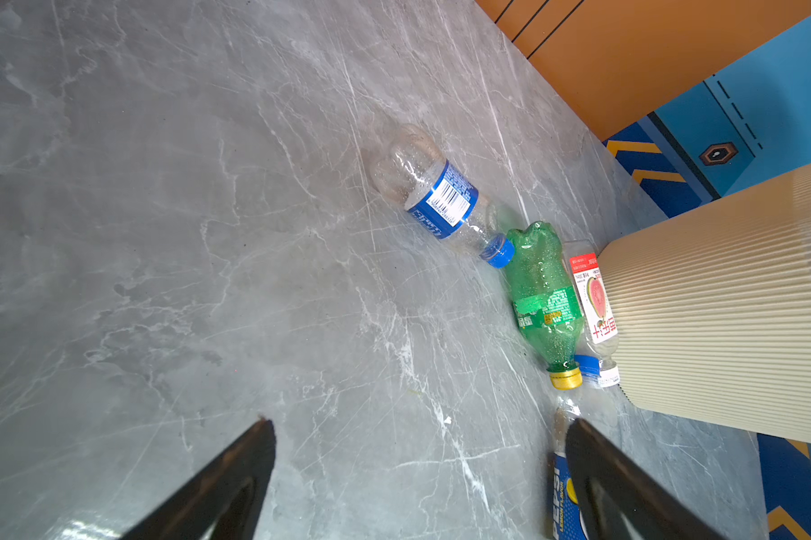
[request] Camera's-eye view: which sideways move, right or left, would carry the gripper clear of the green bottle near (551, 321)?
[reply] left
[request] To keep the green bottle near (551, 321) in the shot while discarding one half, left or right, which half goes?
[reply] left
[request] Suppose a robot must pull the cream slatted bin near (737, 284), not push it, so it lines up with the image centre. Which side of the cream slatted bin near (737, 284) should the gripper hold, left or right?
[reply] left
